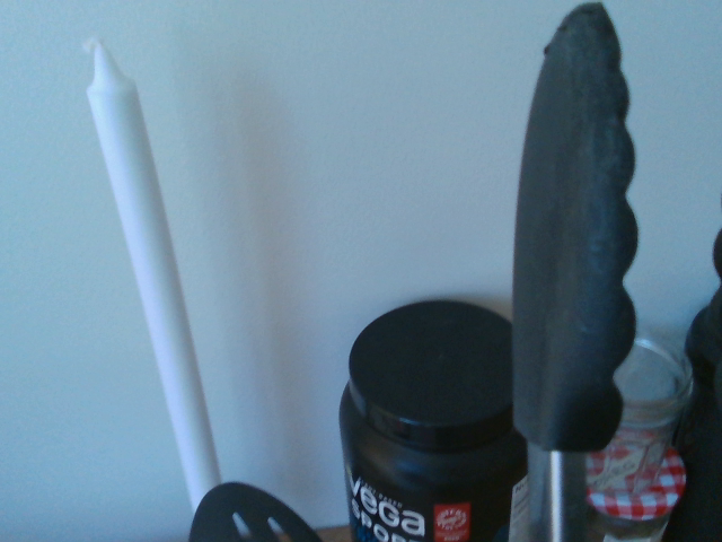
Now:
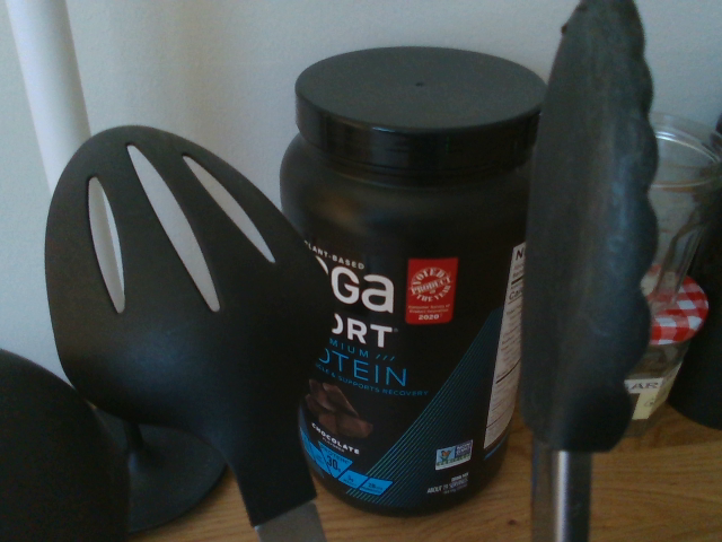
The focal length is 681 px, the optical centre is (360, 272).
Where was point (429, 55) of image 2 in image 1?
[446, 318]
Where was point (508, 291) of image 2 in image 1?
[512, 512]
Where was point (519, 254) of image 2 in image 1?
[518, 488]
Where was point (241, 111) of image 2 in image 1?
[305, 350]
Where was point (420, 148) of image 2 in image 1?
[437, 434]
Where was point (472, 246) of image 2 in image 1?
[480, 492]
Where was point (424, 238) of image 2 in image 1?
[444, 490]
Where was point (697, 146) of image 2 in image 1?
[668, 355]
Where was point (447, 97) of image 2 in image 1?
[457, 380]
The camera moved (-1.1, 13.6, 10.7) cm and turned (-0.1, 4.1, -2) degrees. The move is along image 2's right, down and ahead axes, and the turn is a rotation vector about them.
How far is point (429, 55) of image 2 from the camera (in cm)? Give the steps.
Same point in image 1: (446, 318)
Lens distortion: small
Without the rotation = (446, 318) rotated by (0.1, -4.1, 2) degrees = (395, 319)
Shift in y = 319 − 55 = 264 px
Pixels from centre = 319 − 272 = 47 px
Depth = (focal length × move down − pixels from centre × move ahead) ÷ shift = (681 × 13.6 − 47 × 10.7) ÷ 264 = (9261.6 − 502.9) ÷ 264 = 8758.7 ÷ 264 = 33.2 cm
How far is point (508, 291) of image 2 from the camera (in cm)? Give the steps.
Same point in image 1: (512, 512)
Lens distortion: small
Without the rotation = (512, 512) rotated by (0.1, -4.1, 2) degrees = (453, 512)
Shift in y = 512 − 291 = 221 px
Pixels from centre = 512 − 272 = 240 px
Depth = (focal length × move down − pixels from centre × move ahead) ÷ shift = (681 × 13.6 − 240 × 10.7) ÷ 221 = (9261.6 − 2568) ÷ 221 = 6693.6 ÷ 221 = 30.3 cm
